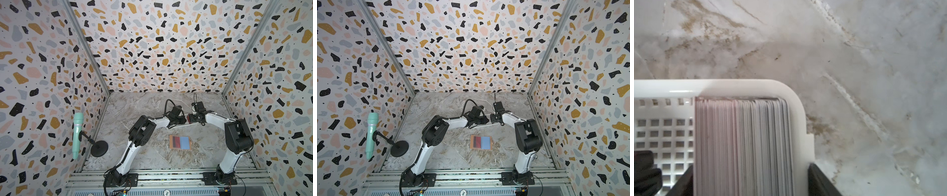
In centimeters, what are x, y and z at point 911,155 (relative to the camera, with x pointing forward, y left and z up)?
(16.4, -9.3, -4.0)

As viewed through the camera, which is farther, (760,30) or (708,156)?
(760,30)

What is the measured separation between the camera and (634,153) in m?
0.09

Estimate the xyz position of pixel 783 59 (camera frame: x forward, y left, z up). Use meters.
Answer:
(0.136, 0.006, 0.029)

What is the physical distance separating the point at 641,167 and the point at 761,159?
0.08 m

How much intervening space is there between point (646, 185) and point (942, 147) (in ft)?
0.71

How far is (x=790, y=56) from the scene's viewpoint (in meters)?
0.14

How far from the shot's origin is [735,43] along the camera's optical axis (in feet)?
0.41

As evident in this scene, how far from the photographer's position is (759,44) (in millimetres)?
131

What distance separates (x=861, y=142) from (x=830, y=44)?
0.250 ft

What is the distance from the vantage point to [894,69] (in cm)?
16.0

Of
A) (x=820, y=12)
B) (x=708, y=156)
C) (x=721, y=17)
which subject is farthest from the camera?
(x=820, y=12)

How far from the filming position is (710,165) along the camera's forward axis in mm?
72

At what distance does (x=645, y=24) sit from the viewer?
0.11 m

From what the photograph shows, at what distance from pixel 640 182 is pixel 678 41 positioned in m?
0.09

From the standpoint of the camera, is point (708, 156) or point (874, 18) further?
point (874, 18)

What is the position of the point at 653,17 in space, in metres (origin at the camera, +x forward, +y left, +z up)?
(0.108, 0.108, 0.059)

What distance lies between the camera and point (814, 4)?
0.464 ft

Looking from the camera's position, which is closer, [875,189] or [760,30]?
[760,30]

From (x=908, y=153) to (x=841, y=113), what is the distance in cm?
6.1

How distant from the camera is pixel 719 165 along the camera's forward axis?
74 mm

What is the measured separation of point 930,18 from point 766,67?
0.477 ft

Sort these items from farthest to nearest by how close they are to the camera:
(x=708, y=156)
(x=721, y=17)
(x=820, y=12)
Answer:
(x=820, y=12)
(x=721, y=17)
(x=708, y=156)
